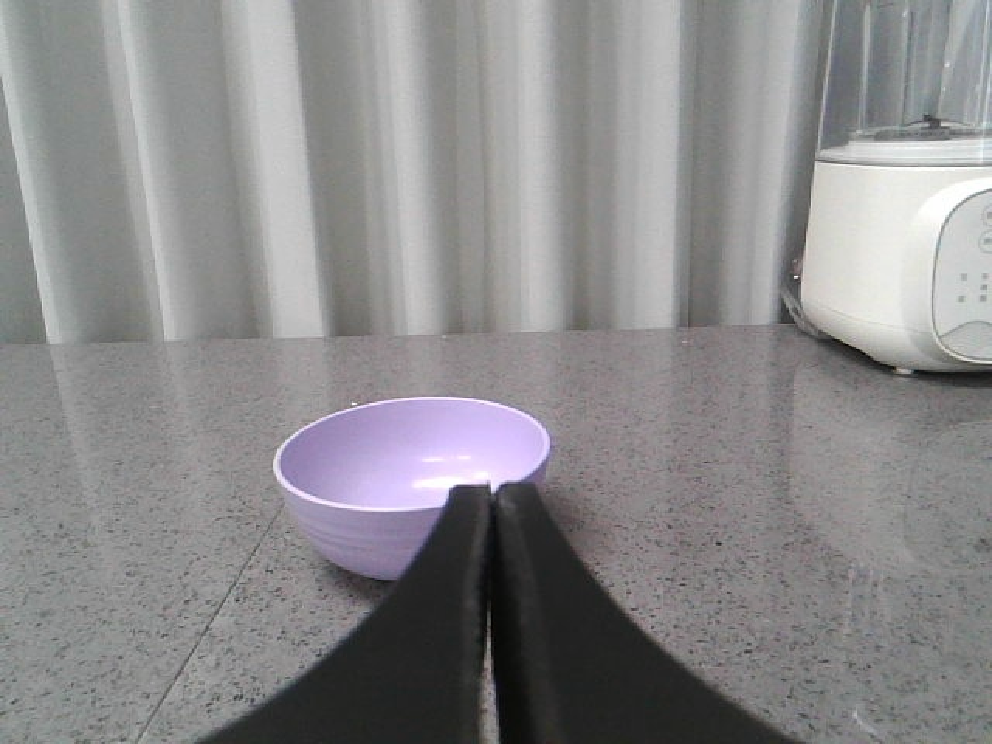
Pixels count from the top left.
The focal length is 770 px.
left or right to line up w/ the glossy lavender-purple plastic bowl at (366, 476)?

left

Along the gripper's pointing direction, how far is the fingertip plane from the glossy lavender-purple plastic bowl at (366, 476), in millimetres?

around 261 mm

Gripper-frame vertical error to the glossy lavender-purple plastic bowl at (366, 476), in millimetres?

down: 143 mm

